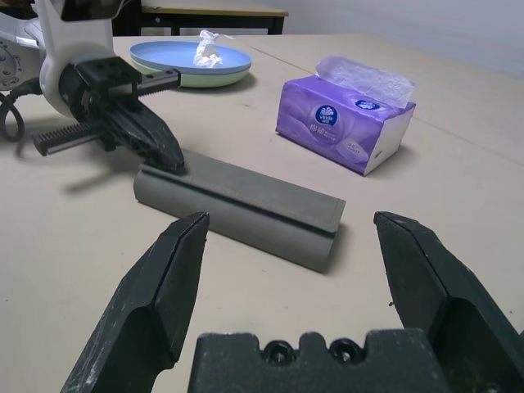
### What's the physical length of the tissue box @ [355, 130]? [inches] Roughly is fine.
Roughly 6 in.

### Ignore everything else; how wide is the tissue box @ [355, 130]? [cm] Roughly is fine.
Around 8 cm across.

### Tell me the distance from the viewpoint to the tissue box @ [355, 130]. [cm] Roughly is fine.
Looks like 32 cm.

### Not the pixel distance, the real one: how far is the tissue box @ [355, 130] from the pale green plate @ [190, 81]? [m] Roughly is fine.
About 0.26 m apart.

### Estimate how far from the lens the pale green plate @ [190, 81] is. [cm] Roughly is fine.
I'd estimate 46 cm.

